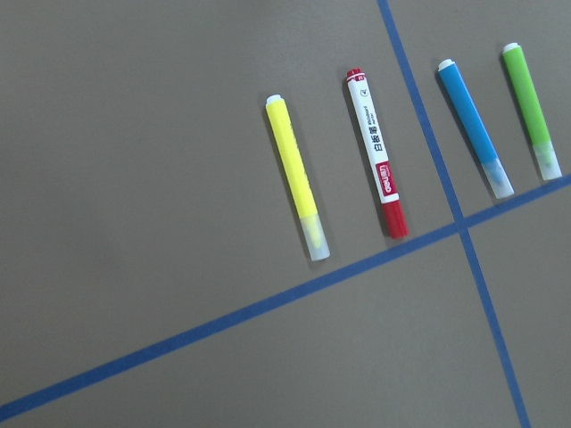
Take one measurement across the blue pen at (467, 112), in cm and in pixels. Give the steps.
Real span ≈ 13.2 cm
Edges: (444, 61), (506, 196)
Apparent span = √((506 - 444)² + (196 - 61)²) = 149 px
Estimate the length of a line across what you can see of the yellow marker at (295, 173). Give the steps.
Real span ≈ 13.3 cm
Edges: (272, 95), (321, 258)
Apparent span = √((321 - 272)² + (258 - 95)²) = 170 px
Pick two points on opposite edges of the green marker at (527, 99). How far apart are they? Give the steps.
Real span ≈ 13.2 cm
Edges: (509, 43), (553, 178)
Apparent span = √((553 - 509)² + (178 - 43)²) = 142 px
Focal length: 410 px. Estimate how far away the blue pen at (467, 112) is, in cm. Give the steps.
Distance = focal length × real span / apparent span = 410 × 13.2 / 149 = 36.3 cm
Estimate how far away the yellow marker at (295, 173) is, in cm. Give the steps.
Distance = focal length × real span / apparent span = 410 × 13.3 / 170 = 32.1 cm
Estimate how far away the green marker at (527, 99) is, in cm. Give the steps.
Distance = focal length × real span / apparent span = 410 × 13.2 / 142 = 38.1 cm
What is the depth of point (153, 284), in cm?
30.1
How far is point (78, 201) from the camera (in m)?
0.292
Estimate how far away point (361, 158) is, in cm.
34.7
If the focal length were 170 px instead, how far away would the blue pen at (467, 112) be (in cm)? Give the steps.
Distance = focal length × real span / apparent span = 170 × 13.2 / 149 = 15.1 cm
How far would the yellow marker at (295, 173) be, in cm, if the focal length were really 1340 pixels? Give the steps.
Distance = focal length × real span / apparent span = 1340 × 13.3 / 170 = 104.8 cm
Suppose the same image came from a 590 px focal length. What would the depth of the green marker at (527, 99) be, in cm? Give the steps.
Distance = focal length × real span / apparent span = 590 × 13.2 / 142 = 54.8 cm
